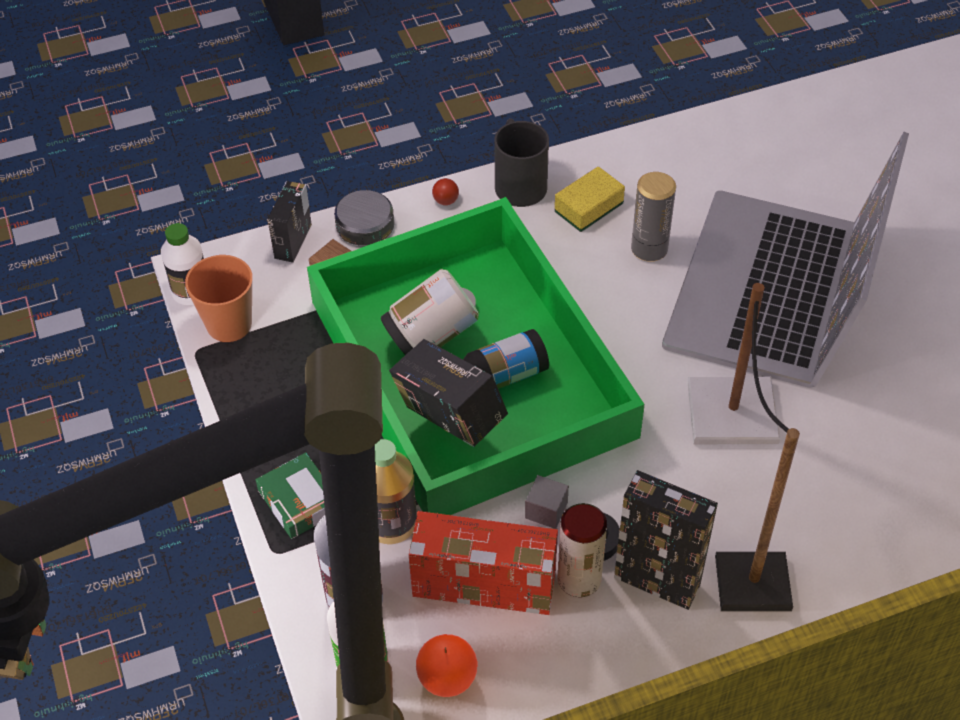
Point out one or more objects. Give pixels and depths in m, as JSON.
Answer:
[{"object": "jar", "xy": [430, 313], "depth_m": 1.933}, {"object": "sponge", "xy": [589, 199], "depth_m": 2.135}]

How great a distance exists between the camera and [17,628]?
52.42 inches

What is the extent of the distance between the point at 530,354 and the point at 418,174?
1.346m

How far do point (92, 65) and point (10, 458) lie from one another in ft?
3.603

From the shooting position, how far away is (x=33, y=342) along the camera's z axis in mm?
2936

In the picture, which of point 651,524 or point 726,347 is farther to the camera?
point 726,347

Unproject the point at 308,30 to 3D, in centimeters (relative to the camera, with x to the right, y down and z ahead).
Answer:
(-40.0, -76.9, 346.4)

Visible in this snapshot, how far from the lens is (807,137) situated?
2.261 meters

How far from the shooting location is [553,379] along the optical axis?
1.979 m

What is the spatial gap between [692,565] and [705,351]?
395 millimetres

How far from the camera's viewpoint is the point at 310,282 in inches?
79.72

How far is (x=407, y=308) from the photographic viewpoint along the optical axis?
1.942 meters

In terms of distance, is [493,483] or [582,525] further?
[493,483]

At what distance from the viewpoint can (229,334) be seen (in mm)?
2011

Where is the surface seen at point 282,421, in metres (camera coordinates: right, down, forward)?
(-0.154, 0.048, 1.157)

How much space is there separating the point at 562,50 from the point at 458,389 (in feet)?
5.997

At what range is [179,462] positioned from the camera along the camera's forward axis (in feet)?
3.890

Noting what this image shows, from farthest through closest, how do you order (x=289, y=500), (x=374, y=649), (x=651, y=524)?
(x=289, y=500)
(x=651, y=524)
(x=374, y=649)
